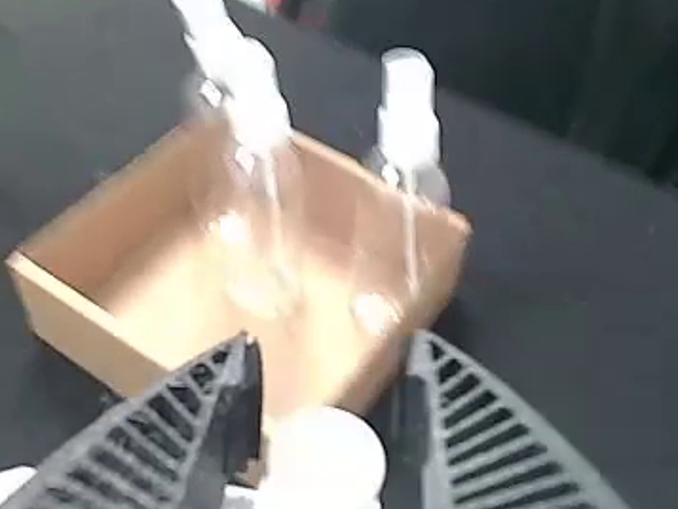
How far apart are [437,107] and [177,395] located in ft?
1.39

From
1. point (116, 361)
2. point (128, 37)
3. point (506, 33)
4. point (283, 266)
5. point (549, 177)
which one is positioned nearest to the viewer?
point (116, 361)

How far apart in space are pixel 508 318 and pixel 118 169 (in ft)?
0.74

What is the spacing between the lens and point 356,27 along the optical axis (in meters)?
0.75

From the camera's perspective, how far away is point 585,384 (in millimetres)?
404

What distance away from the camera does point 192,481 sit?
0.10 meters

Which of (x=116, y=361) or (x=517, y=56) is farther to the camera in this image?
(x=517, y=56)

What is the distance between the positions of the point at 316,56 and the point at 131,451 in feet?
1.55

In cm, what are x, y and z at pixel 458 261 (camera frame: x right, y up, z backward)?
(5.6, -0.3, -40.8)

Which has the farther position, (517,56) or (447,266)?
(517,56)

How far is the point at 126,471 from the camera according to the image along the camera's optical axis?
10.1 centimetres

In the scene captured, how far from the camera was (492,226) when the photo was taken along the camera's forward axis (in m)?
0.46

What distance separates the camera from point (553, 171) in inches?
19.28

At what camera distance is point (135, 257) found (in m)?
0.43

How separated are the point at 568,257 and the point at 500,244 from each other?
35 millimetres

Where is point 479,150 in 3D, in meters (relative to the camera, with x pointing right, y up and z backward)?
(0.081, 0.060, -0.496)

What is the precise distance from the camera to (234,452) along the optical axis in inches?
4.89

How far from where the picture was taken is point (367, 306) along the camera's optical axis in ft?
1.32

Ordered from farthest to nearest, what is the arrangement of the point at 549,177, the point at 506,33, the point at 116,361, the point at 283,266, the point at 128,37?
the point at 506,33
the point at 128,37
the point at 549,177
the point at 283,266
the point at 116,361

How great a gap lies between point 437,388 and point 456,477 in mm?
16

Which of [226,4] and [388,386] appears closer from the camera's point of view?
[388,386]

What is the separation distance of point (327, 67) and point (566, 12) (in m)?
0.20

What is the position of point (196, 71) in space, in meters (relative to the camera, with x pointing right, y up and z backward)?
(-0.089, 0.115, -0.530)
